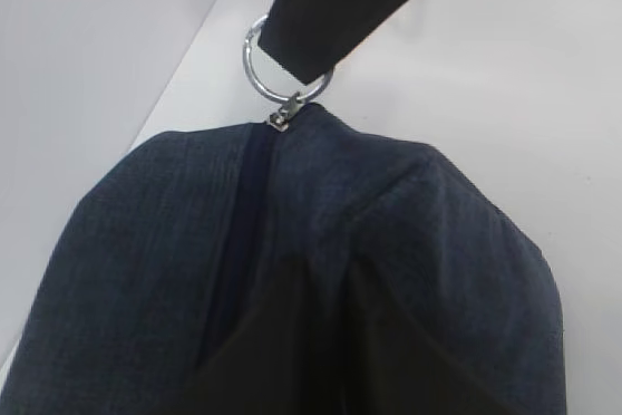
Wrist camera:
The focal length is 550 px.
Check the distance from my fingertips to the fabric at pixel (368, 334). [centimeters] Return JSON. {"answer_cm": 3.5}
